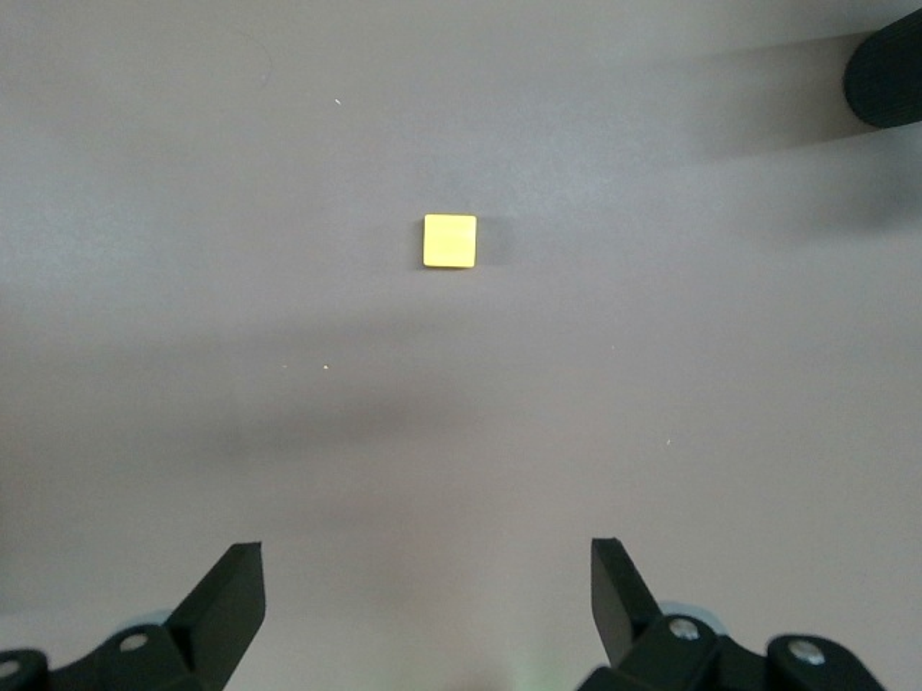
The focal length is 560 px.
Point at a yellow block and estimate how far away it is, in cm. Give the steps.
Pixel: (450, 233)
Edges: (450, 215), (450, 267)
Span in the image = 267 - 215 = 52 px
Actual span ≈ 5.0 cm
Distance = focal length · actual span / span in the image = 560 · 5.0 / 52 = 53.8 cm
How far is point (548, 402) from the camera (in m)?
0.617
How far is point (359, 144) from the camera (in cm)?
56.8
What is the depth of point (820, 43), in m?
0.549
